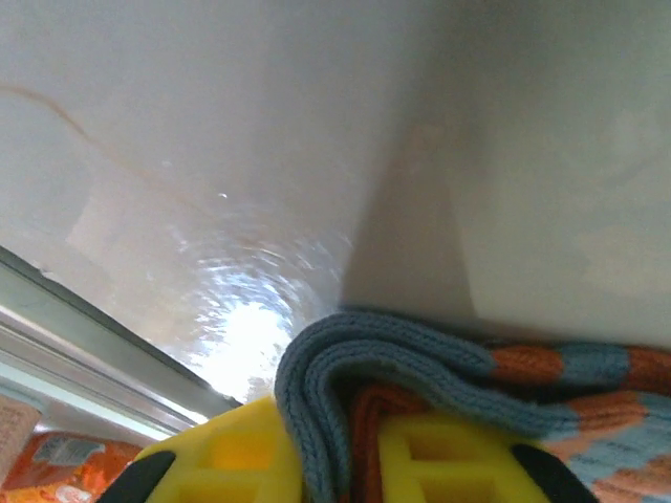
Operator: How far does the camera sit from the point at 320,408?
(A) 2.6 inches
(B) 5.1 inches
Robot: (A) 2.6 inches
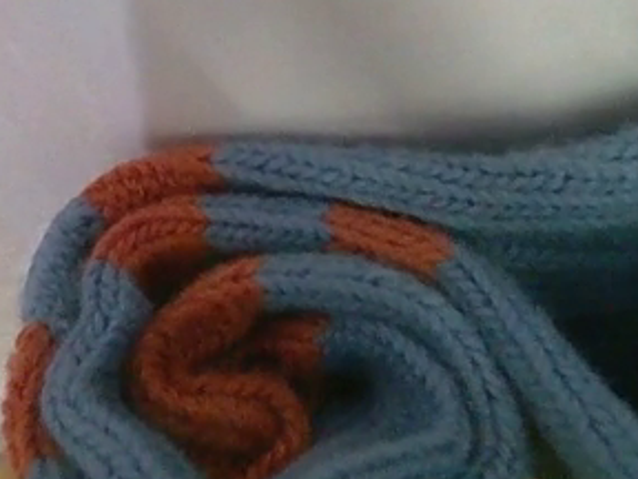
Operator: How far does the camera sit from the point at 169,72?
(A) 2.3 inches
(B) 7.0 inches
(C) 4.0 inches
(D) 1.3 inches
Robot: (A) 2.3 inches
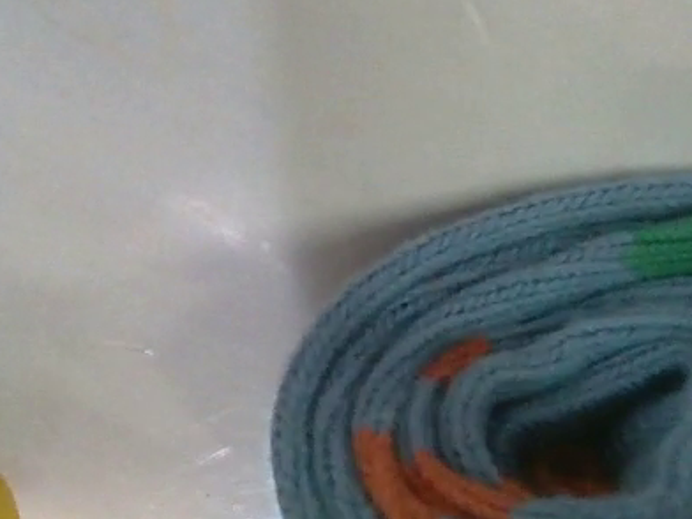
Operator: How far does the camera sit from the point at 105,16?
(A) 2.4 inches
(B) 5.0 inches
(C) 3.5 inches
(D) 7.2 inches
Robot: (A) 2.4 inches
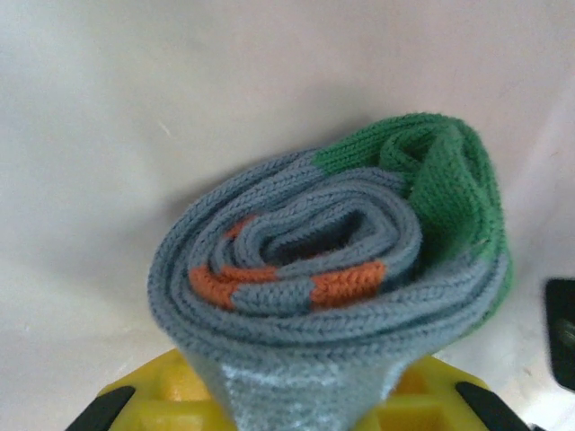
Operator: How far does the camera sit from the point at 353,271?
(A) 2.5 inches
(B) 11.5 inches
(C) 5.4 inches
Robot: (A) 2.5 inches
